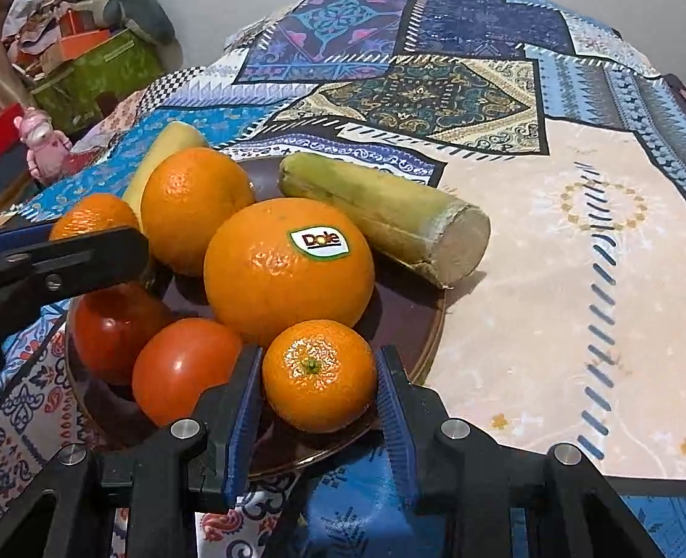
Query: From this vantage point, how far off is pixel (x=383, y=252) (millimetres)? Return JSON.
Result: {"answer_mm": 156}
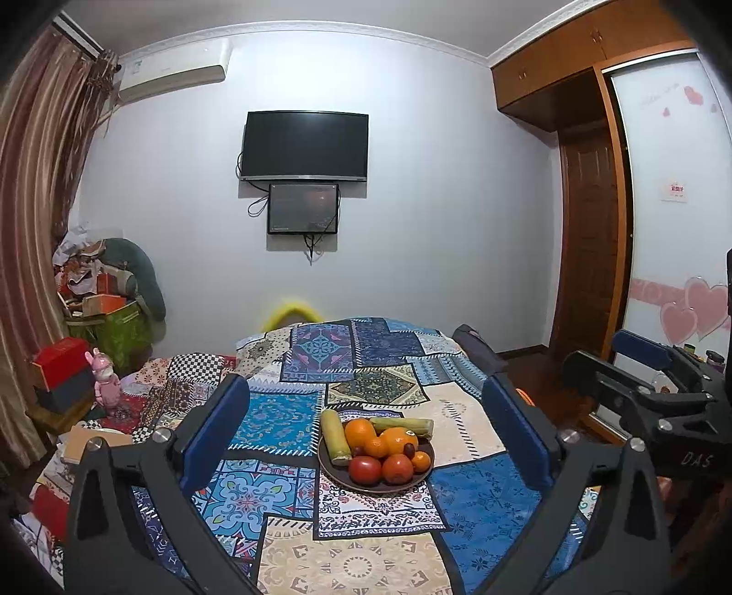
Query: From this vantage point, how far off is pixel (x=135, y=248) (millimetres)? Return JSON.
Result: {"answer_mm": 1215}
